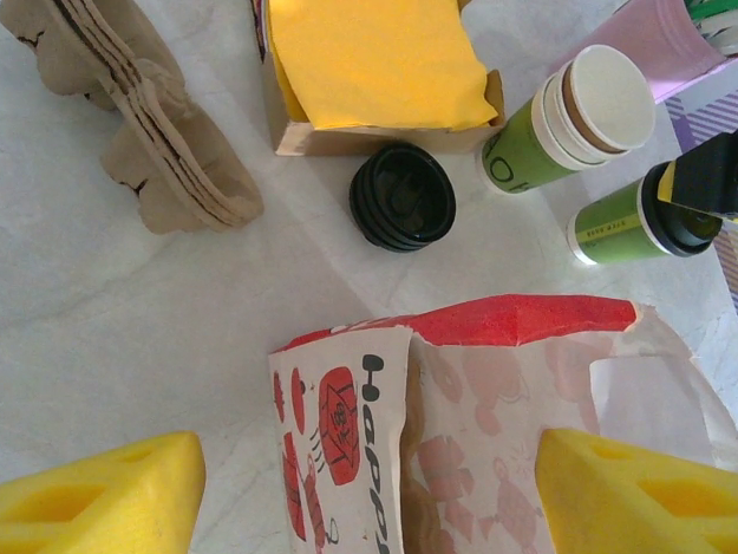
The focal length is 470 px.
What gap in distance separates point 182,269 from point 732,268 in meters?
0.727

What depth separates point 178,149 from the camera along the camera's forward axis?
10.62 inches

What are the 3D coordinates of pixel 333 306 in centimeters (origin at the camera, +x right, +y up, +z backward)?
(-3.0, -2.5, -39.3)

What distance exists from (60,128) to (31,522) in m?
0.358

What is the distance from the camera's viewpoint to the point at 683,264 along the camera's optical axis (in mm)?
581

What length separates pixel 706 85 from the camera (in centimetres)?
63.6

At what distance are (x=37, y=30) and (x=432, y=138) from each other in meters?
0.294

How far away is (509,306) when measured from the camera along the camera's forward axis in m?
0.163

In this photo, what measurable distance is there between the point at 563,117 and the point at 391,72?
153 mm

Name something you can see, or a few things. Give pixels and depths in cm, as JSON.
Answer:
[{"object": "pink cup", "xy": [661, 44], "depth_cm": 42.4}]

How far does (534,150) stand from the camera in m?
0.399

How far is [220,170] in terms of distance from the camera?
1.156ft

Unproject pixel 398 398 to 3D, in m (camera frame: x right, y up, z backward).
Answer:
(0.008, -0.034, -0.130)

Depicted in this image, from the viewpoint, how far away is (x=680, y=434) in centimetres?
18.2

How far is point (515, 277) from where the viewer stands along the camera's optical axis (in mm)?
474

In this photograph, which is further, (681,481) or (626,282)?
(626,282)

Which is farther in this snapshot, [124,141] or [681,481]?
[124,141]
